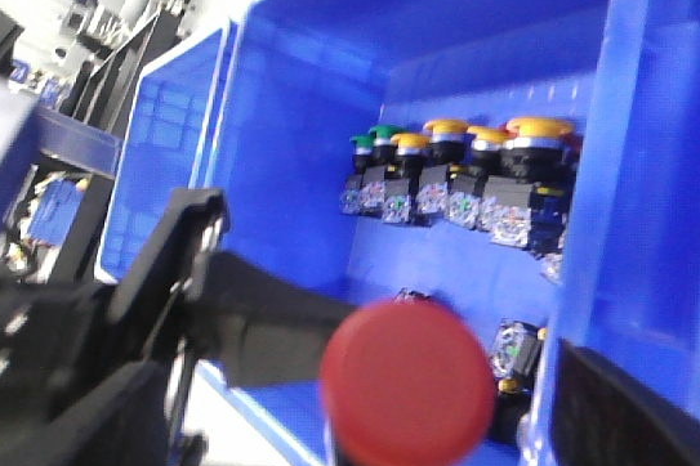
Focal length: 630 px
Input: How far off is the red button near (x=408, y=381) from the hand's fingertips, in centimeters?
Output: 1.1
